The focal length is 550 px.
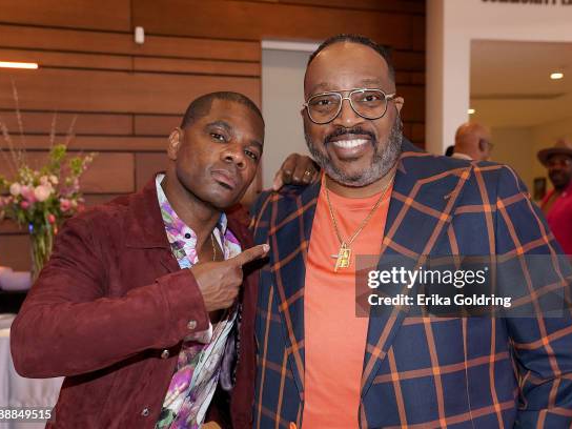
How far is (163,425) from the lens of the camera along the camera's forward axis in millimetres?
1381

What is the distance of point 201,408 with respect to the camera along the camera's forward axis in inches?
60.8

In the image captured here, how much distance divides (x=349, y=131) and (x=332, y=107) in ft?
0.26

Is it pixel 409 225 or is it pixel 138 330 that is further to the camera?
pixel 409 225

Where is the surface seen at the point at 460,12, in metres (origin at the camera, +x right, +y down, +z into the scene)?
(1.54, -1.80, 4.83)

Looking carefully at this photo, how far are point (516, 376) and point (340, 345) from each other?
45 centimetres

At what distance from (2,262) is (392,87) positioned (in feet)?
13.7

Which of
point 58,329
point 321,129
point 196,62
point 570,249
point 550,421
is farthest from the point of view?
point 196,62

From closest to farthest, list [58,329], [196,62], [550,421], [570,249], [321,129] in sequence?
[58,329] < [550,421] < [321,129] < [570,249] < [196,62]

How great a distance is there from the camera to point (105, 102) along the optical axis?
186 inches

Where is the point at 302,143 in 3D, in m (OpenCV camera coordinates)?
(0.16, -0.69, 5.32)

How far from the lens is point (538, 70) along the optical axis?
698 cm

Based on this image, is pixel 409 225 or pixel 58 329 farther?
pixel 409 225

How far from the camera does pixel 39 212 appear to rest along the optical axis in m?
3.13

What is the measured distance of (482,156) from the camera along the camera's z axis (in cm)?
355

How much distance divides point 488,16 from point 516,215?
4.17 meters

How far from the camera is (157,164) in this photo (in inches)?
192

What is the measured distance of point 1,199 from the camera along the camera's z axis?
3.28 meters

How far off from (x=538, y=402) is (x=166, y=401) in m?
0.90

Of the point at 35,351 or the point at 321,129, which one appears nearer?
the point at 35,351

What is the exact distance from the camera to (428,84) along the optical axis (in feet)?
17.0

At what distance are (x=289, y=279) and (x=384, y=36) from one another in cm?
445

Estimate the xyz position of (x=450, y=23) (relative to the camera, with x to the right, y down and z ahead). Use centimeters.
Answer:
(146, -169, 482)
